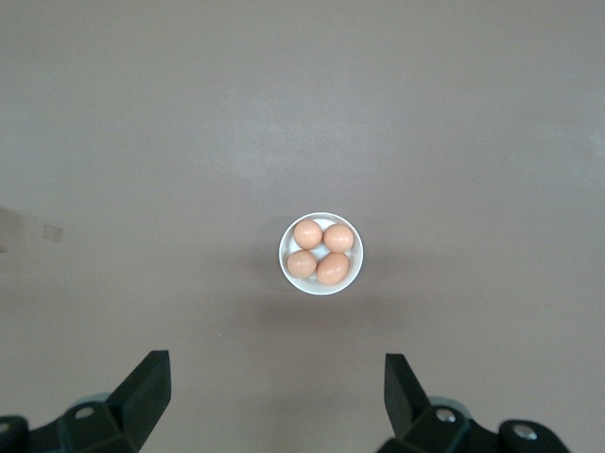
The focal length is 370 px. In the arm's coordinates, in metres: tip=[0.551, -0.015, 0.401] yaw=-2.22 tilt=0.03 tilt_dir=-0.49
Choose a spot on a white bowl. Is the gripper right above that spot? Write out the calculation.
White bowl: pixel (309, 285)
Where the gripper would land: (296, 247)
Error right in the image ≈ 0.019 m
Error up in the image ≈ -0.055 m
Image right, in the arm's axes = (cos(yaw), sin(yaw)) = (cos(-2.22), sin(-2.22)) = (-0.605, -0.797)
Image up, in the arm's axes = (-sin(yaw), cos(yaw)) = (0.797, -0.605)
Move = error right × image right + error up × image up = 0.019 × (-0.605, -0.797) + (-0.055) × (0.797, -0.605) = (-0.055, 0.018) m
Target = tip + move = (0.551, -0.015) + (-0.055, 0.018) = (0.496, 0.003) m
Distance to move = √((-0.055)² + 0.018²) = 0.058 m
Lined up (within 0.02 m)? 0.058 ≥ 0.02, so no
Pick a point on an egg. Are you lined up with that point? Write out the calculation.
Egg: pixel (333, 269)
Where the gripper would land: (296, 247)
Error right in the image ≈ 0.052 m
Error up in the image ≈ -0.029 m
Image right, in the arm's axes = (cos(yaw), sin(yaw)) = (cos(-2.22), sin(-2.22)) = (-0.605, -0.797)
Image up, in the arm's axes = (-sin(yaw), cos(yaw)) = (0.797, -0.605)
Move = error right × image right + error up × image up = 0.052 × (-0.605, -0.797) + (-0.029) × (0.797, -0.605) = (-0.055, -0.024) m
Target = tip + move = (0.551, -0.015) + (-0.055, -0.024) = (0.496, -0.039) m
Distance to move = √((-0.055)² + (-0.024)²) = 0.060 m
Lined up (within 0.02 m)? 0.060 ≥ 0.02, so no
